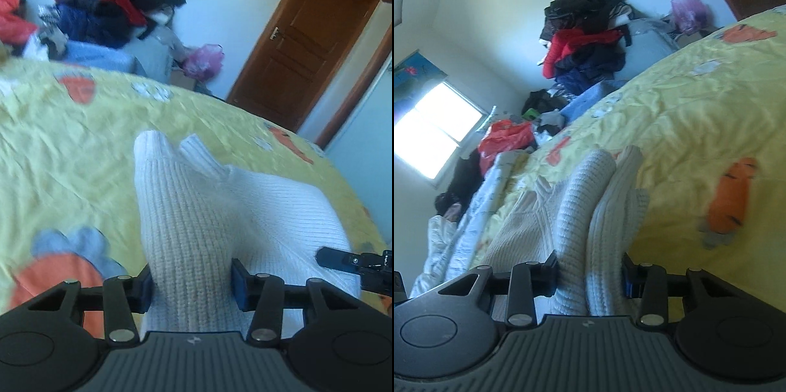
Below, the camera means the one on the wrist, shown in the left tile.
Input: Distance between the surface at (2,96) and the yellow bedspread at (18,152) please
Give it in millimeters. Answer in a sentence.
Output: As the crow flies, the surface at (2,96) to the yellow bedspread at (18,152) is 164 millimeters.
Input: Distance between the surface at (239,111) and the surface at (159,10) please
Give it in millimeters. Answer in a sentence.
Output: As the crow flies, the surface at (239,111) to the surface at (159,10) is 1346 millimeters.
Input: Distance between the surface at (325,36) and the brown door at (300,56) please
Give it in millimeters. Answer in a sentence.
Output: As the crow flies, the surface at (325,36) to the brown door at (300,56) is 370 millimeters.
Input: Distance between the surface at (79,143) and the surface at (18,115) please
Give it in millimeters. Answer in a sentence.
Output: As the crow flies, the surface at (79,143) to the surface at (18,115) is 126 millimeters.
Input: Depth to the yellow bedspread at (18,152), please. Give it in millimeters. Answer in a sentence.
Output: The yellow bedspread at (18,152) appears at a camera distance of 242 millimeters.
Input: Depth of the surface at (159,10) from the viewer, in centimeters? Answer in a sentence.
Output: From where the picture was taken, the surface at (159,10) is about 133.8 centimeters away.
